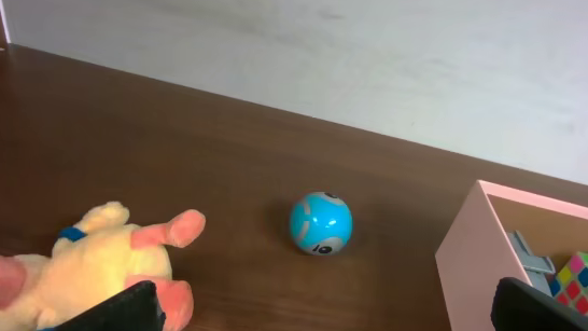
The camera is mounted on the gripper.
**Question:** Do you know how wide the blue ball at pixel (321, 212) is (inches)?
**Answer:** 2.2 inches.

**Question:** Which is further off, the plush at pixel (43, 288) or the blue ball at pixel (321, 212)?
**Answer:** The blue ball.

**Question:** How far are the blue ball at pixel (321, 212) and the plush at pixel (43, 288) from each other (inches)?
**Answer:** 7.8 inches.

